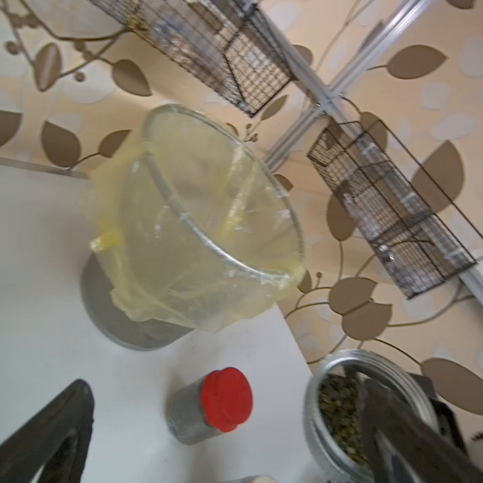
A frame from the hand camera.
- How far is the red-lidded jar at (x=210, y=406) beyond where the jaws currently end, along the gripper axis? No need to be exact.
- Roughly 6 inches ahead of the tips.
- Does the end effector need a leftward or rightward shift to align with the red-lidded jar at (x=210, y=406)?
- Left, that's it.
